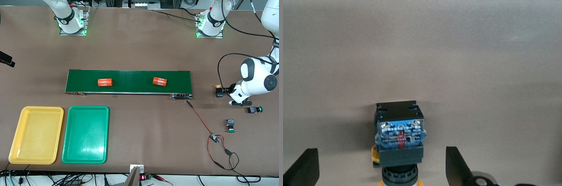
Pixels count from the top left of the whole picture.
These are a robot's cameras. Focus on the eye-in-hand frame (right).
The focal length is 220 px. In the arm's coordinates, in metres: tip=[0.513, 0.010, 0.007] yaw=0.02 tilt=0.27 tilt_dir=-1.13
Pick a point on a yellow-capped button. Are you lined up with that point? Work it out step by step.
Yellow-capped button: pixel (400, 157)
Spot straight below the gripper: (383, 152)
Offset right in the picture ≈ 0.012 m
Offset up in the picture ≈ 0.001 m
Picture right, in the arm's axes = (cos(yaw), sin(yaw)) = (cos(0.02), sin(0.02)) = (1.000, 0.020)
Picture up, in the arm's axes = (-sin(yaw), cos(yaw)) = (-0.020, 1.000)
Move = offset right · picture right + offset up · picture up = 0.012 · (1.000, 0.020) + 0.001 · (-0.020, 1.000) = (0.012, 0.001) m
New position = tip + move = (0.513, 0.010) + (0.012, 0.001) = (0.525, 0.011) m
Distance to move = √(0.012² + 0.001²) = 0.012 m
Lined up (within 0.02 m)? 0.012 < 0.02, so yes
